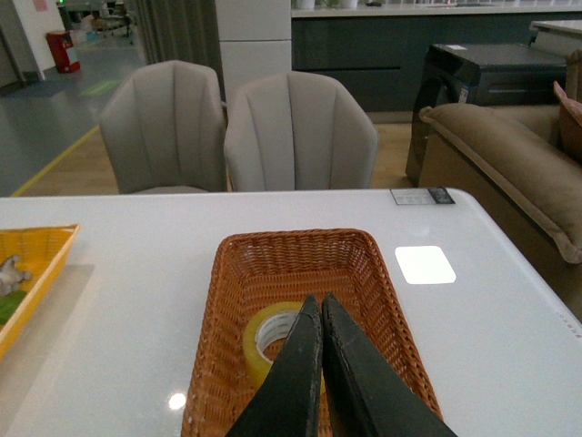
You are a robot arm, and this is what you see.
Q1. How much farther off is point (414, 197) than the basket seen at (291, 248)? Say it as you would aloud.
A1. Twenty-five centimetres

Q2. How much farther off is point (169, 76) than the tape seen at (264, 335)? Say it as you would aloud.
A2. Eighty-seven centimetres

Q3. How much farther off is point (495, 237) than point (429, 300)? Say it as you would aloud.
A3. Fifteen centimetres

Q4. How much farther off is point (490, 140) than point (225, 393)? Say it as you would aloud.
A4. Eighty-six centimetres

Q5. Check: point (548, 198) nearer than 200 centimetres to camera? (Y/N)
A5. Y

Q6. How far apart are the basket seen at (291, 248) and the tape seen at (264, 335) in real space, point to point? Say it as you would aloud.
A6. Seventeen centimetres

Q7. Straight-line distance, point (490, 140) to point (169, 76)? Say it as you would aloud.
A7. One hundred eighteen centimetres

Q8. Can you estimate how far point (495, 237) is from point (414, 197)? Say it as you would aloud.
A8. Nineteen centimetres

